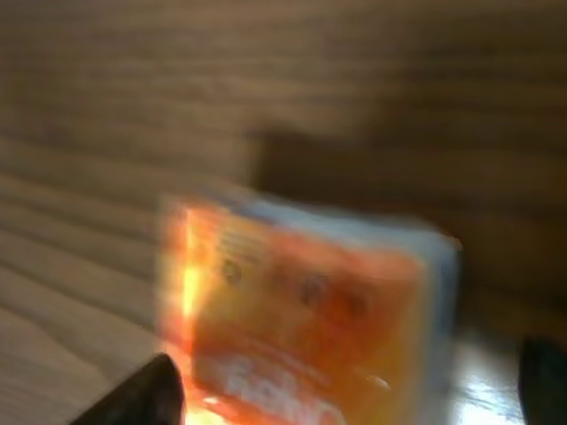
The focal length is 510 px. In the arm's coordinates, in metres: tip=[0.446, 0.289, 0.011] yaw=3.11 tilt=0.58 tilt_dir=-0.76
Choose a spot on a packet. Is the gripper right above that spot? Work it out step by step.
Packet: pixel (312, 333)
Going straight down, the gripper lands at: (335, 390)
Offset right in the picture ≈ 0.000 m
Offset up in the picture ≈ 0.014 m
Picture right, in the arm's axes = (cos(yaw), sin(yaw)) = (cos(3.11), sin(3.11)) = (-1.000, 0.032)
Picture up, in the arm's axes = (-sin(yaw), cos(yaw)) = (-0.032, -1.000)
Move = offset right * picture right + offset up * picture up = 0.000 * (-1.000, 0.032) + 0.014 * (-0.032, -1.000) = (0.000, -0.014) m
Goal = tip + move = (0.446, 0.289) + (0.000, -0.014) = (0.446, 0.275) m
Length of the move = sqrt(0.000^2 + (-0.014)^2) = 0.014 m
Lined up (within 0.02 m)? 0.014 < 0.02, so yes
